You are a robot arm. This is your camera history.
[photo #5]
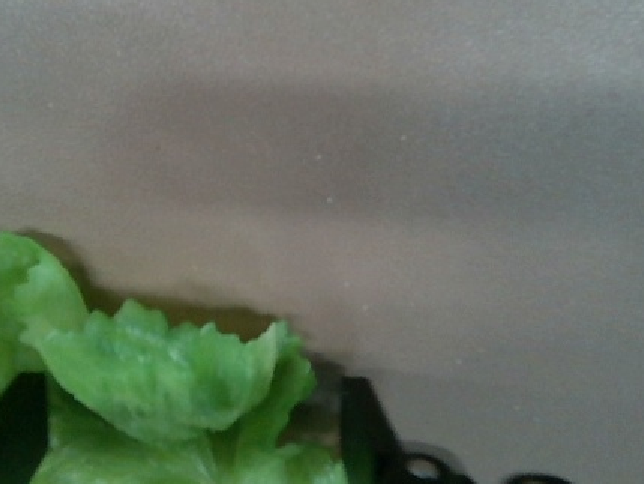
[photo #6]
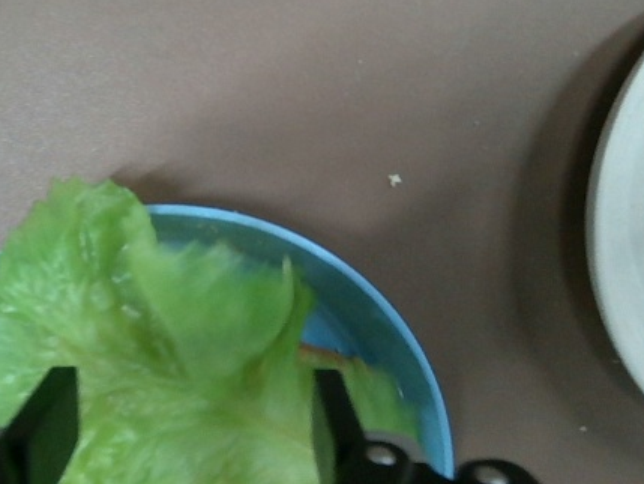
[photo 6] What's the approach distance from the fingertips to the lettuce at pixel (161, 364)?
Approximately 0.010 m.
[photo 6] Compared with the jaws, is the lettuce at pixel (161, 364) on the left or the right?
Left.
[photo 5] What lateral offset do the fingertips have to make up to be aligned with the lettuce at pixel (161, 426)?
0.007 m to the left.
